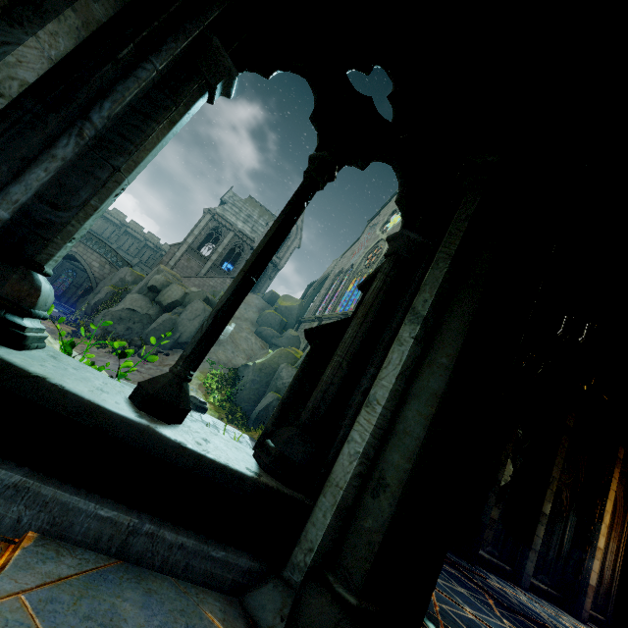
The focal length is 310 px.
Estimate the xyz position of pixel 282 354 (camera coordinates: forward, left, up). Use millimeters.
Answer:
(21156, 2149, -2744)

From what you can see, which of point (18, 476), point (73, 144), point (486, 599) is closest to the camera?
point (18, 476)

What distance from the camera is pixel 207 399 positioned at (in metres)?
17.4

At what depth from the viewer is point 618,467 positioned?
9828 mm

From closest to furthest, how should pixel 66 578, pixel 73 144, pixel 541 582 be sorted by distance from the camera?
pixel 66 578, pixel 73 144, pixel 541 582

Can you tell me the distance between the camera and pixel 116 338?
21422 millimetres

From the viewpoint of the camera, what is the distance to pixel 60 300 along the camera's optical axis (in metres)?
43.1

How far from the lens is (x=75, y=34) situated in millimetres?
1432

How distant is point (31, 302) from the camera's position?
162cm

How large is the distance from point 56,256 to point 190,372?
0.98m

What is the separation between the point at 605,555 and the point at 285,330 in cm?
2773

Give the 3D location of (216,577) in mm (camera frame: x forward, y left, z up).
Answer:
(1593, 495, -1336)

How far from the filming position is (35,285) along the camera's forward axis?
1637mm

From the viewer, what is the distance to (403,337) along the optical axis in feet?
6.86

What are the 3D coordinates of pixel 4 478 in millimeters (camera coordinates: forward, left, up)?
(1323, 1305, -693)

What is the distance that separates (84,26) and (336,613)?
297cm

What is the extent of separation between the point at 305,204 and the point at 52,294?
1.73 meters

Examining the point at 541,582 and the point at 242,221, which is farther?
the point at 242,221

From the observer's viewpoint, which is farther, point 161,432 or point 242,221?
point 242,221

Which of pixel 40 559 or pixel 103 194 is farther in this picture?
pixel 103 194

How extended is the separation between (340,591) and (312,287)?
129 ft

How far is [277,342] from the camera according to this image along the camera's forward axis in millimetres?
29906

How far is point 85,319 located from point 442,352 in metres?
32.5
